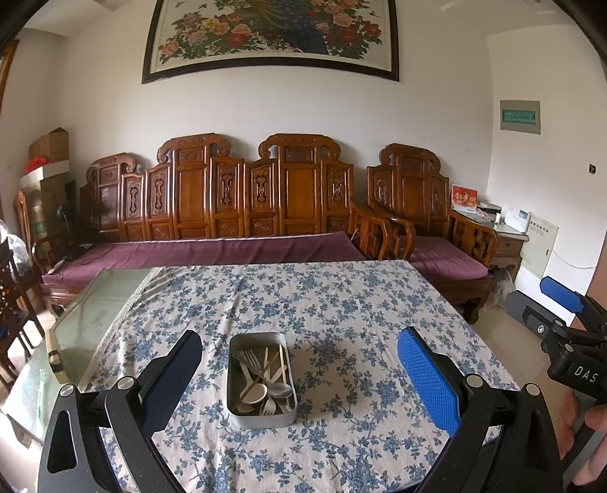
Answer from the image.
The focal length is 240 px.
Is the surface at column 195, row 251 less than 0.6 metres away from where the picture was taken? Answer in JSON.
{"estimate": false}

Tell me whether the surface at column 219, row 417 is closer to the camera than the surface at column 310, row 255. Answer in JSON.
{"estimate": true}

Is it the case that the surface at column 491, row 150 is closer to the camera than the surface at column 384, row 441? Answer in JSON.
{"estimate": false}

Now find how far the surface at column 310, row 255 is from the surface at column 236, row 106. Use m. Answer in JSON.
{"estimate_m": 1.08}

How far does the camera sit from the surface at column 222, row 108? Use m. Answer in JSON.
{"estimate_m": 1.34}

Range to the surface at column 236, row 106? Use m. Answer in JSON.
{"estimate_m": 1.35}

